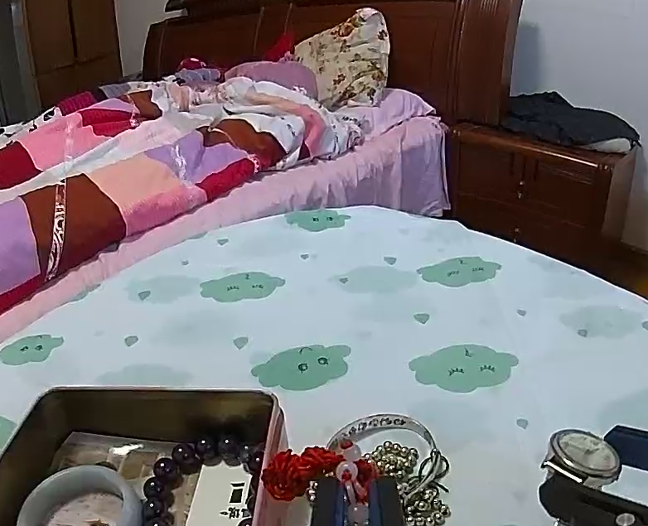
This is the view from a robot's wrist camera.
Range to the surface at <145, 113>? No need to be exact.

The camera sees the surface at <145, 113> at a depth of 55 inches.

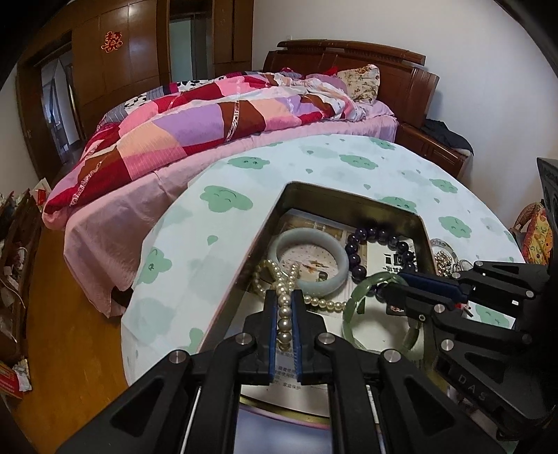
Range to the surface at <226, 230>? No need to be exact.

The camera sees the surface at <226, 230> at a depth of 9 inches.

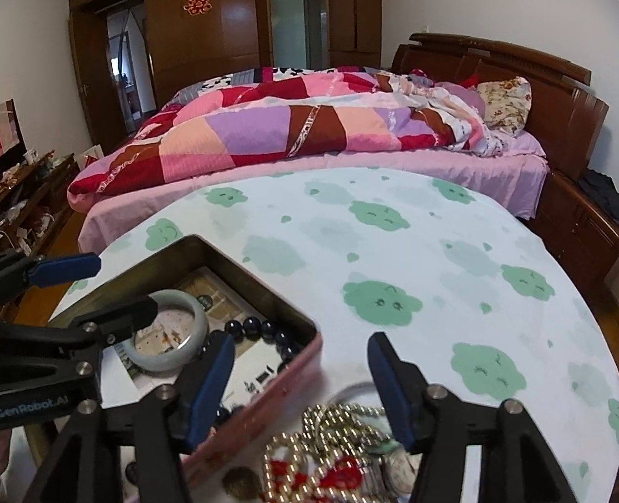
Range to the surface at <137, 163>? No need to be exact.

The camera sees the surface at <137, 163> at a depth of 27 inches.

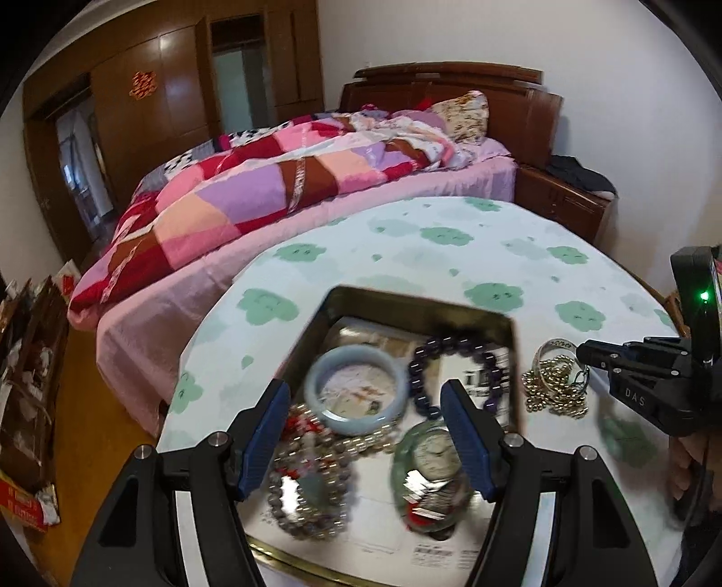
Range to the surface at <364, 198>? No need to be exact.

The camera sees the surface at <364, 198> at a depth of 33 inches.

